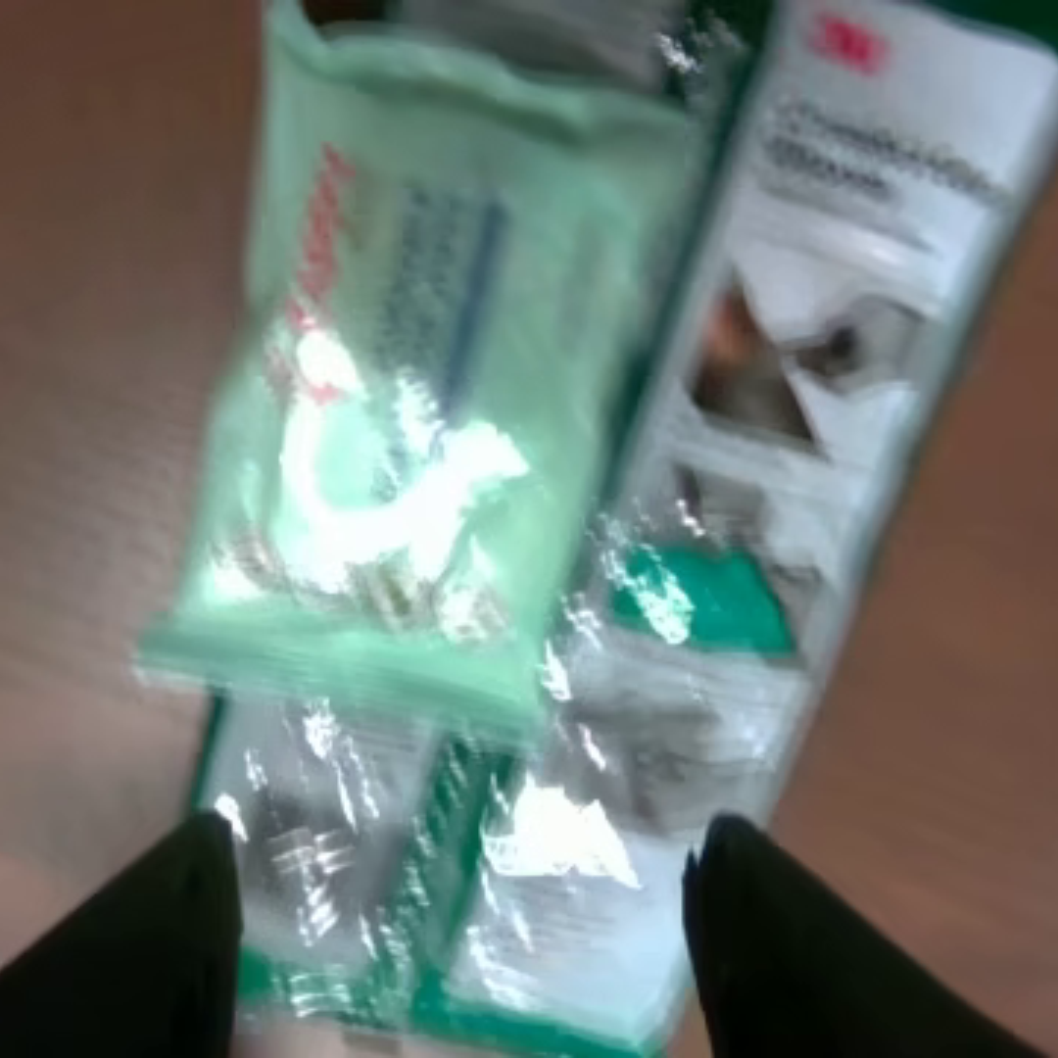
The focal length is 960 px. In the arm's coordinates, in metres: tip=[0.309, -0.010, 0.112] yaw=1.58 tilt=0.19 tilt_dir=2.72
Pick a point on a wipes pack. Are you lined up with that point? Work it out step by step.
Wipes pack: pixel (392, 383)
Where the gripper would land: (416, 573)
Error right in the picture ≈ -0.005 m
Error up in the picture ≈ 0.037 m
Picture right, in the arm's axes = (cos(yaw), sin(yaw)) = (cos(1.58), sin(1.58)) = (-0.009, 1.000)
Picture up, in the arm's axes = (-sin(yaw), cos(yaw)) = (-1.000, -0.009)
Move = error right × picture right + error up × picture up = -0.005 × (-0.009, 1.000) + 0.037 × (-1.000, -0.009) = (-0.037, -0.005) m
Target = tip + move = (0.309, -0.010) + (-0.037, -0.005) = (0.272, -0.015) m
Distance to move = √((-0.037)² + (-0.005)²) = 0.037 m
Lined up (within 0.02 m)? 0.037 ≥ 0.02, so no
